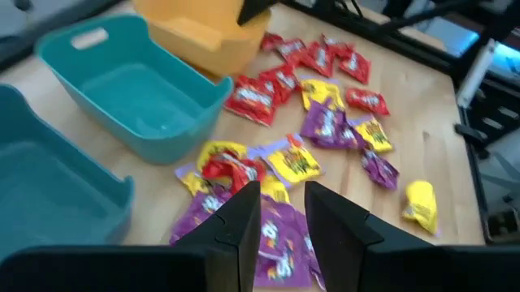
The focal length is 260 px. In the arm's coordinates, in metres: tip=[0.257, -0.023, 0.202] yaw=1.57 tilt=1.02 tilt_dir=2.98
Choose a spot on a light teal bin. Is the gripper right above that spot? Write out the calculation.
Light teal bin: pixel (150, 98)
Where the gripper would land: (221, 285)
Error right in the picture ≈ -0.127 m
Error up in the picture ≈ 0.238 m
Picture right, in the arm's axes = (cos(yaw), sin(yaw)) = (cos(1.57), sin(1.57)) = (0.001, 1.000)
Picture up, in the arm's axes = (-sin(yaw), cos(yaw)) = (-1.000, 0.001)
Move = error right × picture right + error up × picture up = -0.127 × (0.001, 1.000) + 0.238 × (-1.000, 0.001) = (-0.238, -0.127) m
Target = tip + move = (0.257, -0.023) + (-0.238, -0.127) = (0.019, -0.150) m
Distance to move = √((-0.238)² + (-0.127)²) = 0.270 m
Lined up (within 0.02 m)? 0.270 ≥ 0.02, so no
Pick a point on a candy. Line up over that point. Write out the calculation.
Candy: pixel (382, 171)
Where the gripper would land: (221, 285)
Error right in the picture ≈ 0.226 m
Error up in the picture ≈ 0.161 m
Picture right, in the arm's axes = (cos(yaw), sin(yaw)) = (cos(1.57), sin(1.57)) = (0.001, 1.000)
Picture up, in the arm's axes = (-sin(yaw), cos(yaw)) = (-1.000, 0.001)
Move = error right × picture right + error up × picture up = 0.226 × (0.001, 1.000) + 0.161 × (-1.000, 0.001) = (-0.161, 0.226) m
Target = tip + move = (0.257, -0.023) + (-0.161, 0.226) = (0.096, 0.203) m
Distance to move = √((-0.161)² + 0.226²) = 0.277 m
Already lined up (within 0.02 m)? 0.277 ≥ 0.02, so no
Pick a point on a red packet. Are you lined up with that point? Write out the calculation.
Red packet: pixel (366, 100)
Where the gripper would land: (221, 285)
Error right in the picture ≈ 0.236 m
Error up in the picture ≈ 0.317 m
Picture right, in the arm's axes = (cos(yaw), sin(yaw)) = (cos(1.57), sin(1.57)) = (0.001, 1.000)
Picture up, in the arm's axes = (-sin(yaw), cos(yaw)) = (-1.000, 0.001)
Move = error right × picture right + error up × picture up = 0.236 × (0.001, 1.000) + 0.317 × (-1.000, 0.001) = (-0.317, 0.236) m
Target = tip + move = (0.257, -0.023) + (-0.317, 0.236) = (-0.060, 0.213) m
Distance to move = √((-0.317)² + 0.236²) = 0.395 m
Lined up (within 0.02 m)? 0.395 ≥ 0.02, so no
